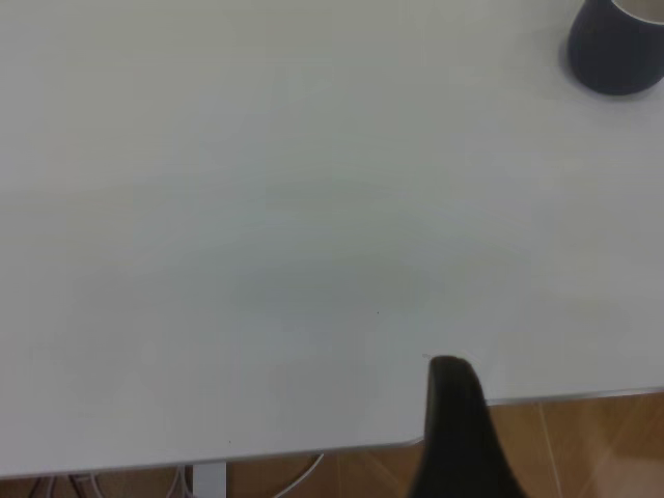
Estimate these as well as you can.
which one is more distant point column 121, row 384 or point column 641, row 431 point column 641, row 431
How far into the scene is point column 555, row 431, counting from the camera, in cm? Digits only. 140.9
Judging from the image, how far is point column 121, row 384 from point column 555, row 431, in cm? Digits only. 120.7
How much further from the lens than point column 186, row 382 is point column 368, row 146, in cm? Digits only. 7.9
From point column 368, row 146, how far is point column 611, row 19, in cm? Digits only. 19.0
